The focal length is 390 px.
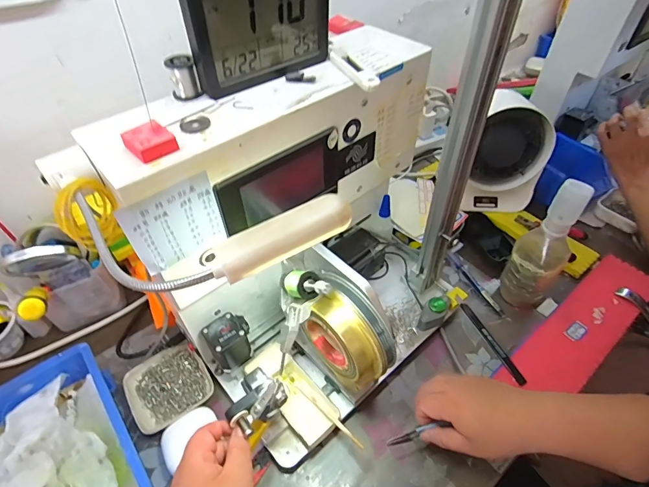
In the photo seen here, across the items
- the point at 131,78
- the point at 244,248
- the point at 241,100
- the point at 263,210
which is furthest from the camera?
the point at 131,78

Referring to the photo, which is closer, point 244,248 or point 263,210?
point 244,248

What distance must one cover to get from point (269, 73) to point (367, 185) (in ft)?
0.573

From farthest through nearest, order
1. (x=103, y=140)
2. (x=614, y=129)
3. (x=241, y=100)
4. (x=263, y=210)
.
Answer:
(x=614, y=129) > (x=263, y=210) > (x=241, y=100) > (x=103, y=140)

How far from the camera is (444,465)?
451 millimetres

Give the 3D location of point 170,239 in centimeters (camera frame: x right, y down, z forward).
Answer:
(-12.8, -0.3, 32.1)

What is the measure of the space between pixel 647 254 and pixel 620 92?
0.340 metres

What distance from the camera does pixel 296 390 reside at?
1.618 ft

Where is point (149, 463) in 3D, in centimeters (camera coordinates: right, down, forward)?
(-21.0, 26.5, 46.6)

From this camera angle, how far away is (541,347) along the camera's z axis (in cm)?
52.4

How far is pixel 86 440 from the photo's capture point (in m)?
0.440

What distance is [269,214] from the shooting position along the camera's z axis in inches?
17.97

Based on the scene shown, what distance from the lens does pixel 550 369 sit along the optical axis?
50.6 centimetres

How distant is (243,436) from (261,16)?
1.239 feet

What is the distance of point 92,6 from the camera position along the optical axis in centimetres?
45.6

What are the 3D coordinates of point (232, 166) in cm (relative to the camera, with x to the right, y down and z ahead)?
(-7.7, -6.4, 32.2)

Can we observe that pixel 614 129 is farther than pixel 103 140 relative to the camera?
Yes

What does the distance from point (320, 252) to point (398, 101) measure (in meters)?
0.188

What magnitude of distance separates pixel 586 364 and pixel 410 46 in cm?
45.7

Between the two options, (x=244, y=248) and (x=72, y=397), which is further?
(x=72, y=397)

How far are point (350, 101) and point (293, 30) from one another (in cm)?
8.2

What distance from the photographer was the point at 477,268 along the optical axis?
644mm

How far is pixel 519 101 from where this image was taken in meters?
0.637
